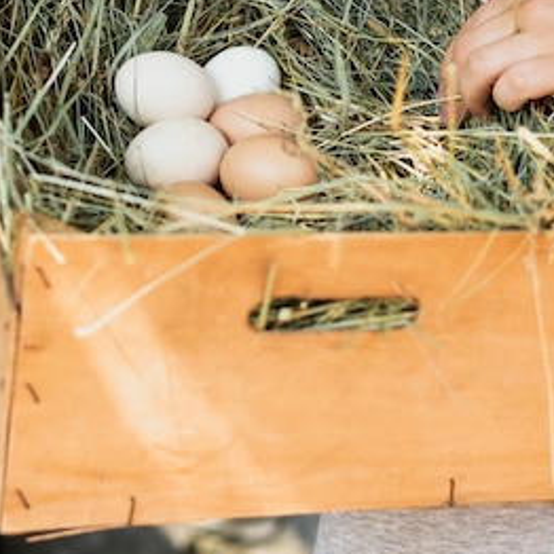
The brown egg at pixel 256,115 is at a depth of 1.60 m.
The white egg at pixel 174,153 appears at a camera distance of 1.54 m.
The distance between the lens and the wooden crate at pixel 242,396 is 1.39 m.
Along the camera's viewing axis, the spot at 309,364 is 1.39 m out.
Along the camera's viewing axis, the spot at 195,328 is 1.36 m out.
The distance between the camera and the spot at 497,341 comes out to 1.40 m.
The spot at 394,345 sits 1.39 m from the camera.
